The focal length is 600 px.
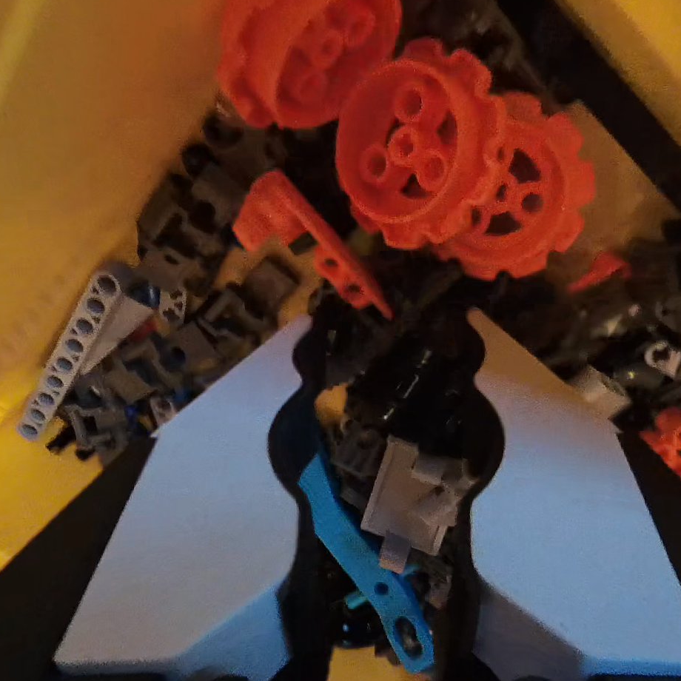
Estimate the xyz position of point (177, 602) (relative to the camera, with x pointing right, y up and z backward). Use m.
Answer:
(-0.019, -0.031, -0.070)

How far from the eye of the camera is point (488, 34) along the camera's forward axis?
0.374 feet

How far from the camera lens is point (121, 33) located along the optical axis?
9.3cm

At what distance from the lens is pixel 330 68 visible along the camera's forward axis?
0.365 feet

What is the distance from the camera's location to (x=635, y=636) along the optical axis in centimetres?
6.1

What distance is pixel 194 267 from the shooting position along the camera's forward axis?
0.160 meters

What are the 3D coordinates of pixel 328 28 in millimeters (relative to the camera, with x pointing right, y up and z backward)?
(-1, 53, -107)

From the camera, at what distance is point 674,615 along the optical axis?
0.206 feet

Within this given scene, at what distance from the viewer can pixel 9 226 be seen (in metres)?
0.111

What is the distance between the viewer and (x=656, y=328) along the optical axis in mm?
134

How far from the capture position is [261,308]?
0.163 meters
